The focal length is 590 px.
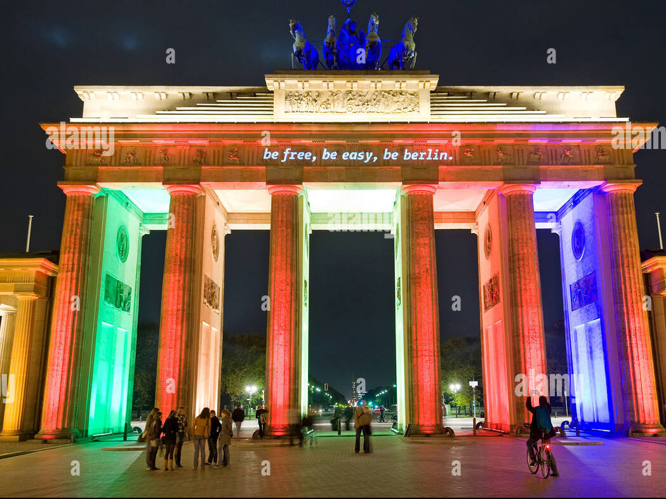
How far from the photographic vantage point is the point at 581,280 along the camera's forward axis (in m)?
33.4

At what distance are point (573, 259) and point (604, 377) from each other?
777cm

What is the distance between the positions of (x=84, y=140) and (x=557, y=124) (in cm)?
2465

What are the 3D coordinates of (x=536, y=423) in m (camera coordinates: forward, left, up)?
(14.76, -5.14, -4.40)

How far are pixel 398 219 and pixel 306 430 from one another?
12.7 m

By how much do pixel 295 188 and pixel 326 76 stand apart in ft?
21.0

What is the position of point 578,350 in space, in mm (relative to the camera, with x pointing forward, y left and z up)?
(34010, -14364, -5901)

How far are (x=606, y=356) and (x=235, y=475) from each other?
21612 mm

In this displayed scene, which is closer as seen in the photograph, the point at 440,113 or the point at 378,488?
the point at 378,488

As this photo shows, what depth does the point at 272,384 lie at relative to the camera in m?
28.5

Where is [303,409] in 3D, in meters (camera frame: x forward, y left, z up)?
(31.25, 1.52, -8.44)

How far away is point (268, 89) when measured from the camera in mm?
32702

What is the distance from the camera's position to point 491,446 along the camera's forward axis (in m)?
24.1

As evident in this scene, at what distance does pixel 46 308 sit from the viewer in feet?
105

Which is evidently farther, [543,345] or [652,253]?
[652,253]

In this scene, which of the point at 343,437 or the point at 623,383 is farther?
the point at 343,437

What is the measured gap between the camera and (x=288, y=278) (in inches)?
1176

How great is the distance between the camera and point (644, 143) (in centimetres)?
3051

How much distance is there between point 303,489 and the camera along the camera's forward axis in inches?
497

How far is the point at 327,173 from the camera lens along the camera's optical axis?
31013 mm

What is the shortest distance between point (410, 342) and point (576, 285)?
12.0 meters
